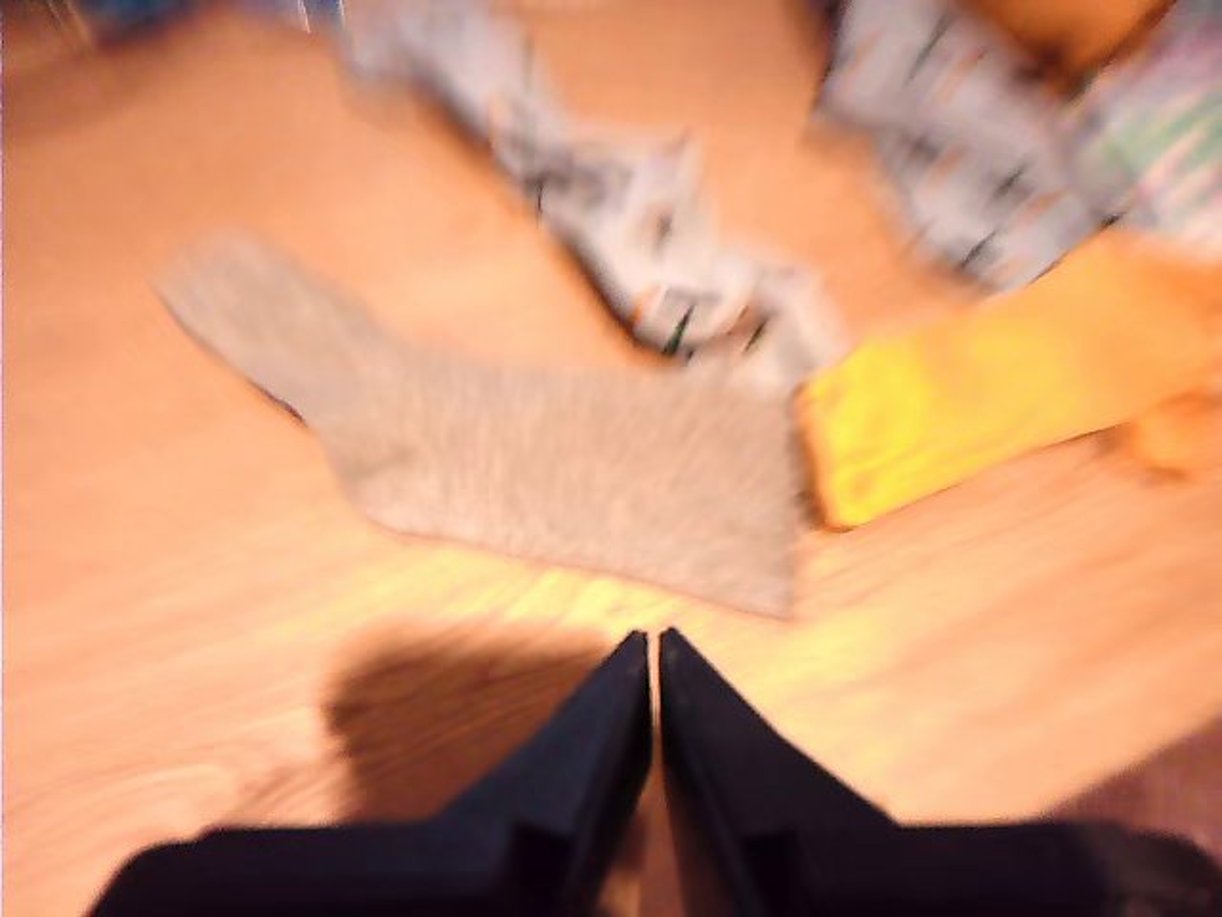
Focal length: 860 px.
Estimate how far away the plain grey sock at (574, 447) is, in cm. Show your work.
Real span: about 20.2 cm
Endpoints: (220, 358), (809, 507)
Span in pixels = sqrt((809 - 220)^2 + (507 - 358)^2) = 608 px
Distance = focal length * real span / span in pixels = 860 * 20.2 / 608 = 28.6 cm
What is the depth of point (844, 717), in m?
0.26
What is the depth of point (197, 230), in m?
0.32
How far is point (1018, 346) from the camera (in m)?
0.28
